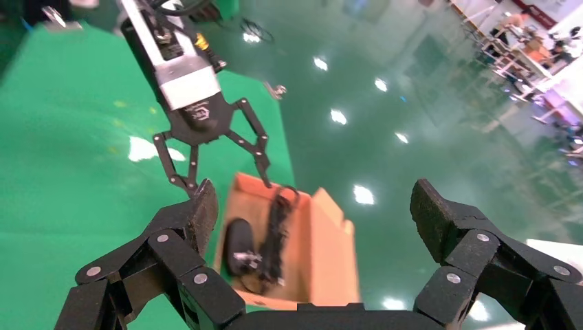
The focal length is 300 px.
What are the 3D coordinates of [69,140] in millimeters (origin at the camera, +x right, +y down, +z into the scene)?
(-416, -52, 553)

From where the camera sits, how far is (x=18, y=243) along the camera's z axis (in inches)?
16.87

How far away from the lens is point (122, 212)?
1.709 feet

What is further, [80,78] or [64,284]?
[80,78]

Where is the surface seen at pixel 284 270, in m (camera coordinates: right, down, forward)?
(-0.017, 0.204, 0.598)

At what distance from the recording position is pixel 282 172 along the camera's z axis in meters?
0.757

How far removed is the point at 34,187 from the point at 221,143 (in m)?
0.355

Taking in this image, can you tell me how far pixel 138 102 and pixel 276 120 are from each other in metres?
0.359

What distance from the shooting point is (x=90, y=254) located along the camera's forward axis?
46.1cm

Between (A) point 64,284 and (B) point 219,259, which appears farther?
(B) point 219,259

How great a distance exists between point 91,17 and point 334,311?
2.263 m

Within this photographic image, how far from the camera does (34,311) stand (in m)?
0.395

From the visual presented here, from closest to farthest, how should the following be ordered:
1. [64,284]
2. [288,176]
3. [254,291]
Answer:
[64,284]
[254,291]
[288,176]

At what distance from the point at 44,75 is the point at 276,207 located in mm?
548

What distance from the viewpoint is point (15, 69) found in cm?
58.3

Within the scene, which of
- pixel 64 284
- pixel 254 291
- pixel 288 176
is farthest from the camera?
pixel 288 176

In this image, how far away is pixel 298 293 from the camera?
582 mm

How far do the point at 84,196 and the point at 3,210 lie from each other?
10.1cm

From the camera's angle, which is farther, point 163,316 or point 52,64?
point 52,64

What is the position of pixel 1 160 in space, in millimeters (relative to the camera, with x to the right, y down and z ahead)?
(-472, -13, 481)

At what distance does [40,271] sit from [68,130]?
267mm

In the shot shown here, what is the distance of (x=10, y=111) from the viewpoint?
0.532 meters

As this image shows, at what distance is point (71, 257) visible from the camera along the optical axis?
0.448 meters
